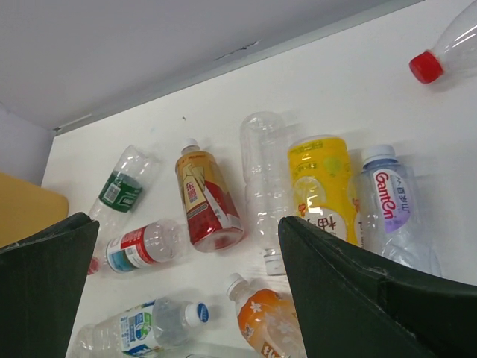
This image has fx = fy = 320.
**Say whether the white cap seen at (377, 152) is less than 40 centimetres from the pincer tips.**
yes

**What's the approach distance from the fingertips to the blue-capped bottle seen at (395, 236)? In centimeters, please.**
approx. 6.6 centimetres

**Does the blue-capped bottle seen at (395, 236) lie on the left-hand or right-hand side of the gripper?**
right

